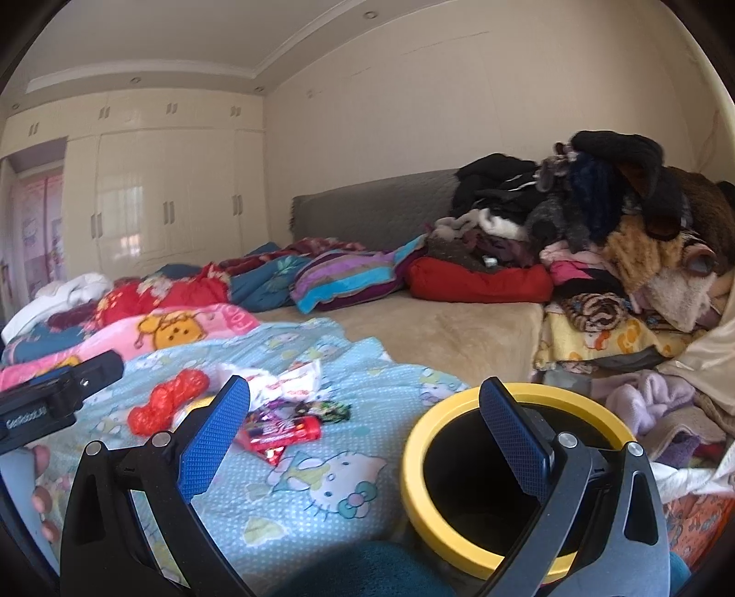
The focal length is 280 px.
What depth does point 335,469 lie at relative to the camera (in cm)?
25.9

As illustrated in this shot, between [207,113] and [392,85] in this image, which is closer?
[392,85]

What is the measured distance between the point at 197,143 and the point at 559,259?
3.207 m

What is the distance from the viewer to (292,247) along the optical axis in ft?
5.107

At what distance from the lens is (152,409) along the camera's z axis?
0.902 ft

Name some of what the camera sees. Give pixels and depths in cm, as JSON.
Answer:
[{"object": "yellow-rimmed black bin", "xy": [440, 413], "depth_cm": 29.4}, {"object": "red tube", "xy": [287, 429], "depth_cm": 28.0}]

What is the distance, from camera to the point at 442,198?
1525 mm

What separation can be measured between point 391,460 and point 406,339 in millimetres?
362

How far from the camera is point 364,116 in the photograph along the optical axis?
6.429 ft

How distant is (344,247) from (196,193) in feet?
6.446

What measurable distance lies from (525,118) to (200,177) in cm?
291.4

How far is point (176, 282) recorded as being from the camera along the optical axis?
882 millimetres

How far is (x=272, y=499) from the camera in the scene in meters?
0.212

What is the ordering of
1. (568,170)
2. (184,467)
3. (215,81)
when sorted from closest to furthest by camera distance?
(184,467) < (568,170) < (215,81)

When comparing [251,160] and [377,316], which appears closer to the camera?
[377,316]

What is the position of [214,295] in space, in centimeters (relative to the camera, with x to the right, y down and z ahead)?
(-50.8, -1.9, 85.4)

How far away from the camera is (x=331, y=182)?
7.699ft

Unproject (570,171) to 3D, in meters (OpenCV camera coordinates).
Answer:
(0.675, -0.430, 0.671)
